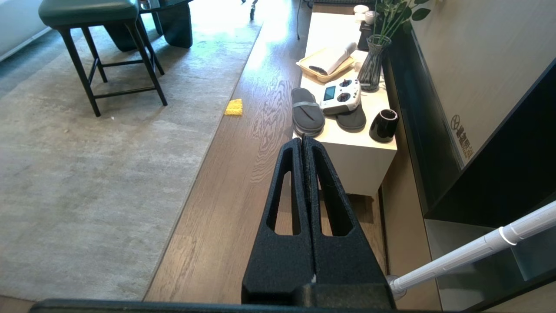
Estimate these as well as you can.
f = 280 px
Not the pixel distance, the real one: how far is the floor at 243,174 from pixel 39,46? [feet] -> 7.2 feet
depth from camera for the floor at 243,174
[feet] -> 4.7 feet
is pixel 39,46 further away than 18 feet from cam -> no
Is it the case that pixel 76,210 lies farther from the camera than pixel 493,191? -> yes
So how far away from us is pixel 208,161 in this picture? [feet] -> 4.9 feet
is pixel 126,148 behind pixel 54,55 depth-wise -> no
